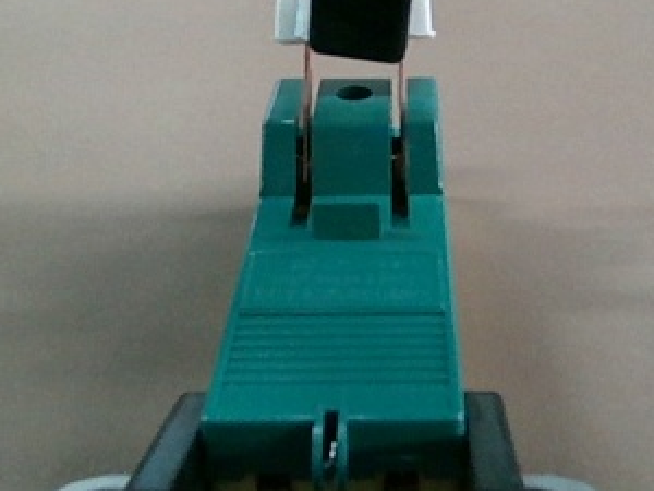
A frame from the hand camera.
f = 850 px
**What is the depth value of the load switch near (x=336, y=348)?
1: 3.5 inches 2: 6.0 inches 3: 10.2 inches**
2: 6.0 inches

**depth from camera for the spot at (x=395, y=199)
1: 7.6 inches 2: 4.2 inches 3: 13.9 inches**
1: 7.6 inches

**Can you tell me which is farther away, the spot at (x=437, y=1) or the spot at (x=304, y=310)?
1: the spot at (x=437, y=1) 2: the spot at (x=304, y=310)**
1: the spot at (x=437, y=1)

**From the camera's point of view, which is nearer: the spot at (x=304, y=424) or the spot at (x=613, y=20)?
1: the spot at (x=613, y=20) 2: the spot at (x=304, y=424)**
2: the spot at (x=304, y=424)

**What's the distance from my viewpoint to the spot at (x=434, y=147)?
1: 1.1 inches 2: 2.1 inches 3: 4.0 inches 4: 7.5 inches**
4: 7.5 inches

**At what distance from the camera does the spot at (x=556, y=14) appear?
1: 15.3 inches 2: 10.6 inches**
1: 15.3 inches

